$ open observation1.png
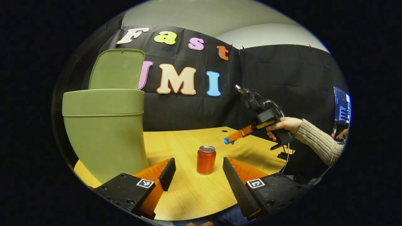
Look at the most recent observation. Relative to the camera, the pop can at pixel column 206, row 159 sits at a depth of 24.2 centimeters.
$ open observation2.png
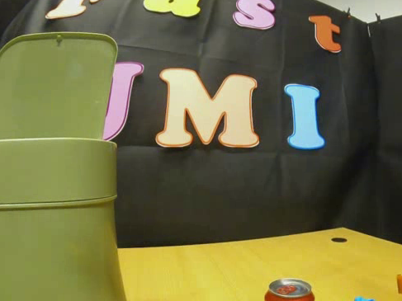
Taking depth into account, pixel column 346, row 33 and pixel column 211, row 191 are 94.2 centimeters apart.
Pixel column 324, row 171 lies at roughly 86.1 centimeters from the camera.
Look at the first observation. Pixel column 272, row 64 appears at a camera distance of 67.3 centimeters.
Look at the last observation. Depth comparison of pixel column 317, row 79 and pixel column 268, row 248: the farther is pixel column 317, row 79.
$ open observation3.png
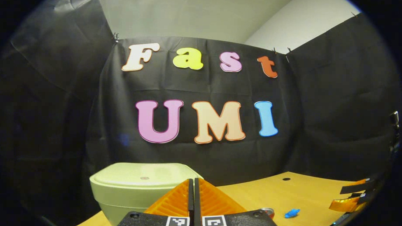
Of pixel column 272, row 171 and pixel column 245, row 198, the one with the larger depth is pixel column 272, row 171.
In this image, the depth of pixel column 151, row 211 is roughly 7.1 centimeters.
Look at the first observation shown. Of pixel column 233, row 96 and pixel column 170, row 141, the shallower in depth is pixel column 170, row 141.
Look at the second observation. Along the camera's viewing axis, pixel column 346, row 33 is 91.0 centimeters out.
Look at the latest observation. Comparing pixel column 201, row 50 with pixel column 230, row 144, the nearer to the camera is pixel column 230, row 144.
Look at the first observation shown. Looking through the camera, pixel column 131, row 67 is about 21.7 centimeters away.
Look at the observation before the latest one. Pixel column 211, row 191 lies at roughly 77.9 centimeters from the camera.
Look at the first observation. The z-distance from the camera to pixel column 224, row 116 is 99.3 centimeters.
